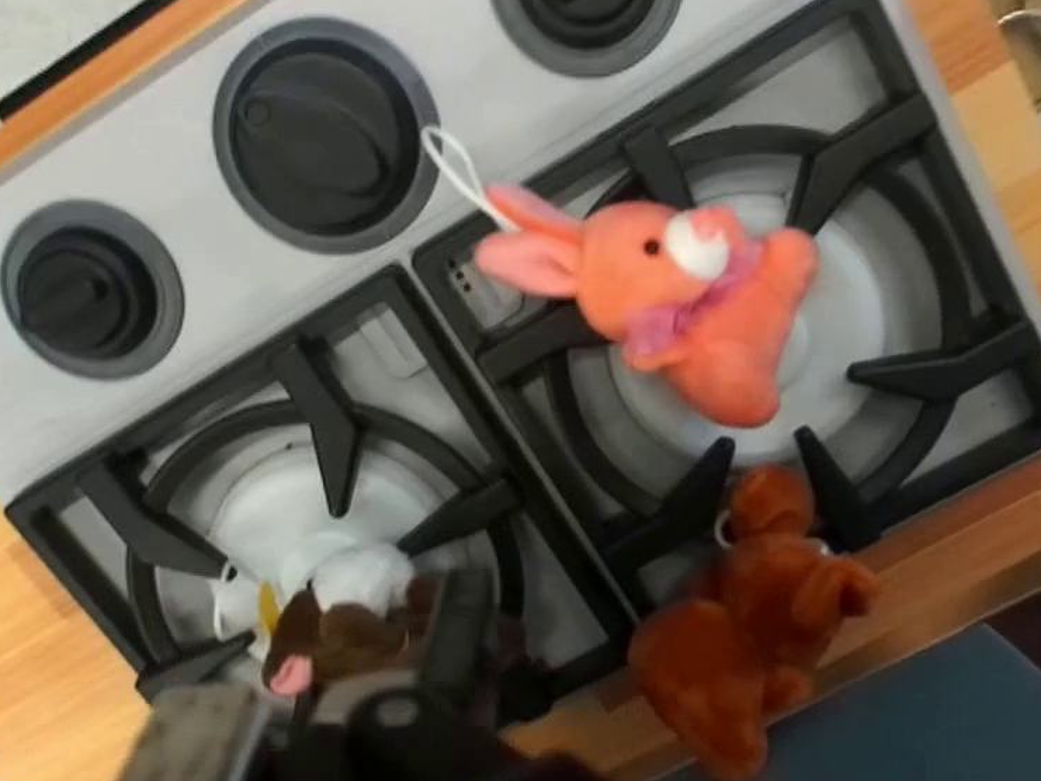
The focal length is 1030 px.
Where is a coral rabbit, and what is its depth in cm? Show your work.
Pixel: (638, 271)
Opposite edges: (476, 248), (788, 335)
Span in the image = sqrt((788 - 476)^2 + (335 - 248)^2) = 324 px
True span: about 7.8 cm
Depth = focal length * true span / span in the image = 1030 * 7.8 / 324 = 24.8 cm
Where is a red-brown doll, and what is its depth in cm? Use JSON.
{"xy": [757, 604], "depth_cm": 27.0}
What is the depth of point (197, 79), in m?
0.262
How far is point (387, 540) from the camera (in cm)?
29.3
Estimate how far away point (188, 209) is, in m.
0.274
